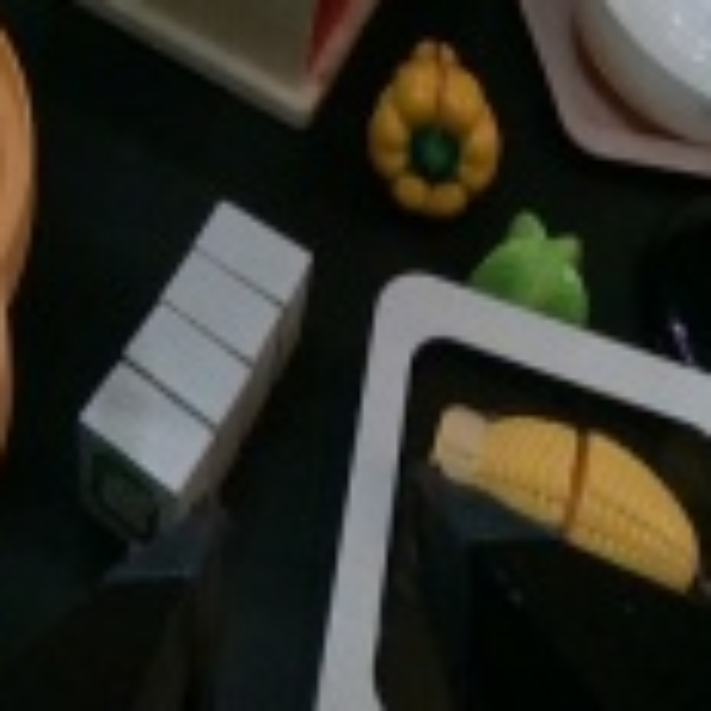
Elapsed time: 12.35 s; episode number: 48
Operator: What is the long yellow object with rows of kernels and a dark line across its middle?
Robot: a toy ear of corn
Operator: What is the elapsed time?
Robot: 12.35 s
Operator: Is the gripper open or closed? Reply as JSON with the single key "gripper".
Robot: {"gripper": "open"}
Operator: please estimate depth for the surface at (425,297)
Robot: about 32.7 cm
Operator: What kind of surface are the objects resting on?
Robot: The objects are resting on a dark, nearly black surface.
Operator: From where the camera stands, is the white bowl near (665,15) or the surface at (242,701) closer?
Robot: the surface at (242,701)
